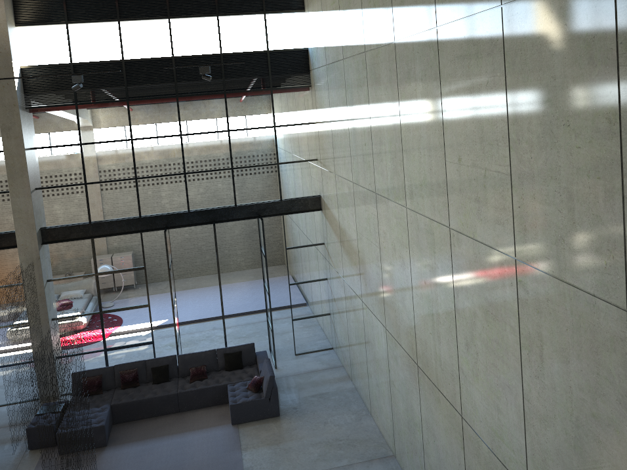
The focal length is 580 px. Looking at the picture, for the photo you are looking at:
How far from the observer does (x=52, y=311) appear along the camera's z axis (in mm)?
13263

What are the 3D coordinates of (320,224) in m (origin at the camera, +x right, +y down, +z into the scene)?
(0.17, -0.26, 14.07)

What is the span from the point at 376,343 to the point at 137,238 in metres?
6.07

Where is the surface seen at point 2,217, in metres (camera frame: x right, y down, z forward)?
(-6.73, -0.39, 12.62)

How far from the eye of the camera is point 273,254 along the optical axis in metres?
22.2

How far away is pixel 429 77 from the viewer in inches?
259

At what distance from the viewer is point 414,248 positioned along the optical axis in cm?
793

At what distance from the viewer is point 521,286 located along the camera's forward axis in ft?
17.5

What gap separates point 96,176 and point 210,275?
31.0ft

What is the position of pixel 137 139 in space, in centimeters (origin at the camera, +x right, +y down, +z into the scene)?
(-396, -212, 1279)

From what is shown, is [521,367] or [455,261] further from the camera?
[455,261]

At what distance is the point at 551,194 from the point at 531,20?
1.41 meters

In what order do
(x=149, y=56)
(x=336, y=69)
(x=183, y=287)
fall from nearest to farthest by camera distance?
(x=336, y=69) < (x=149, y=56) < (x=183, y=287)

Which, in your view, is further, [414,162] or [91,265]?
[91,265]

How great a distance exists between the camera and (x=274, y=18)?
1280 centimetres

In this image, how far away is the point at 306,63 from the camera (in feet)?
43.2

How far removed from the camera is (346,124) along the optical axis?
10581 millimetres

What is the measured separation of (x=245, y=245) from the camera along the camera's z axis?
21897 millimetres

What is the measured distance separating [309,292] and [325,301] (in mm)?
491

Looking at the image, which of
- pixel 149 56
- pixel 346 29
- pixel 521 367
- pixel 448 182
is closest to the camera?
pixel 521 367

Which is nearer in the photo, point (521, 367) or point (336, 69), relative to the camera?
point (521, 367)

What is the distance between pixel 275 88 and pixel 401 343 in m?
6.81

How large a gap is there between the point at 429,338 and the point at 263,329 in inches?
357
